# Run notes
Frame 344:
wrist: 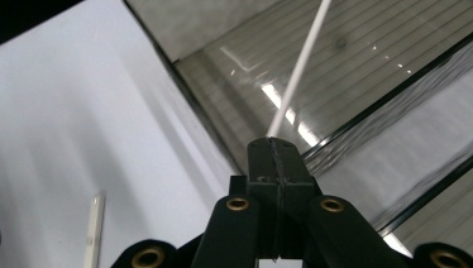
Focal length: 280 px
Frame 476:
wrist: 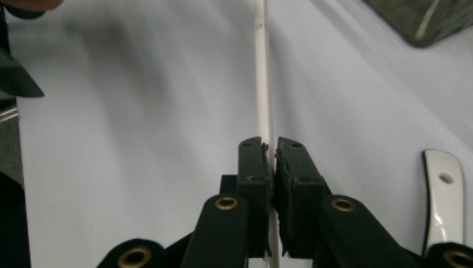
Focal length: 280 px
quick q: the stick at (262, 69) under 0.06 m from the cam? no
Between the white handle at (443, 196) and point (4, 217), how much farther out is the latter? Around 0.119 m, I think.
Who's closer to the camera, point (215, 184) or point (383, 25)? Pretty sure it's point (215, 184).
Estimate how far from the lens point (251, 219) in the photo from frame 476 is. That's 0.072 m.
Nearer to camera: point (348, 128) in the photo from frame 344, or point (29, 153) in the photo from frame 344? Point (348, 128) in the photo from frame 344.
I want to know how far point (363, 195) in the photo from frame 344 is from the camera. I'd estimate 0.175 m.
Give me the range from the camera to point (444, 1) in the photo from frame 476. It's about 0.148 m away.
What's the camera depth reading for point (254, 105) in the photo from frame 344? Its depth is about 0.214 m.
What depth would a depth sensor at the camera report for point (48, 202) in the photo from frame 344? Its depth is about 0.209 m.
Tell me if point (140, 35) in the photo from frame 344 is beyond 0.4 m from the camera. no
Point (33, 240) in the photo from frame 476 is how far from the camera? Looks like 0.151 m.
